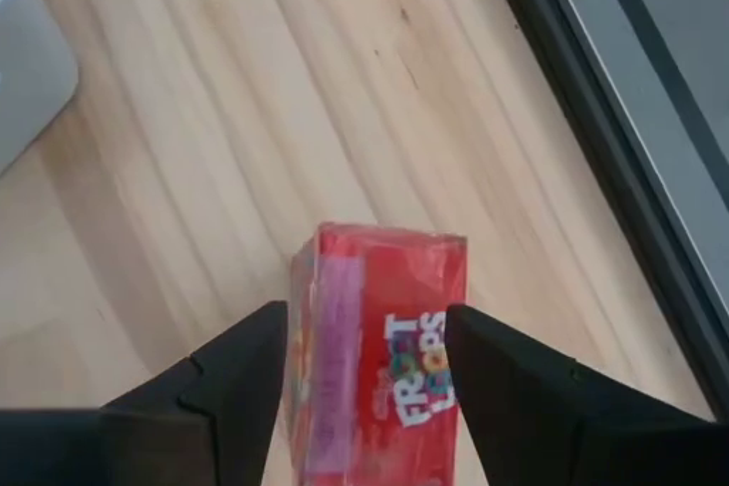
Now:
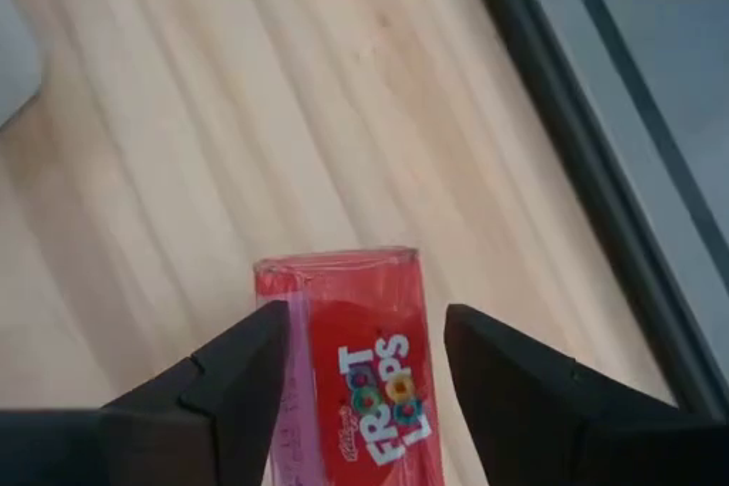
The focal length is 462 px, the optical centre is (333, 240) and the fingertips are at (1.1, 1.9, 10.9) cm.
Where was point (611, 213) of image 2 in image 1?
[633, 197]
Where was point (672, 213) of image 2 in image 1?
[697, 195]
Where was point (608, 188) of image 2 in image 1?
[631, 173]
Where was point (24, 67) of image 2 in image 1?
[61, 73]
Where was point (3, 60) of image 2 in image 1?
[43, 68]
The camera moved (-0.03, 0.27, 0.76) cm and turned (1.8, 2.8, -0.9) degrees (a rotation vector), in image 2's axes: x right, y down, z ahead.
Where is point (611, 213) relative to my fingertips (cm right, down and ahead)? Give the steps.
Match in image 1: (633, 197)
Lens distortion: small
Without the rotation = (633, 197) rotated by (-1.8, -2.8, 0.9) degrees = (602, 217)
Disparity in x = 602 - 611 = -9 px, too small to triangulate
Estimated depth ≈ 26.3 cm
Right of the camera ≈ 16.0 cm
Down from the camera ≈ -1.6 cm
From the fingertips = (right, down, depth) - fingertips = (16.0, -1.6, 26.3) - (1.1, 1.9, 10.9) = (14.9, -3.5, 15.4) cm
If I closed now, would that point be between the fingertips? no
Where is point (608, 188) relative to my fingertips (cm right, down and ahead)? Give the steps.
Match in image 1: (631, 173)
Lens distortion: small
Without the rotation = (631, 173) rotated by (-1.8, -2.8, 0.9) degrees = (600, 194)
Disparity in x = 600 - 608 = -8 px, too small to triangulate
Estimated depth ≈ 26.3 cm
Right of the camera ≈ 15.8 cm
Down from the camera ≈ -3.0 cm
From the fingertips = (right, down, depth) - fingertips = (15.8, -3.0, 26.3) - (1.1, 1.9, 10.9) = (14.7, -4.9, 15.4) cm
If I closed now, would that point be between the fingertips? no
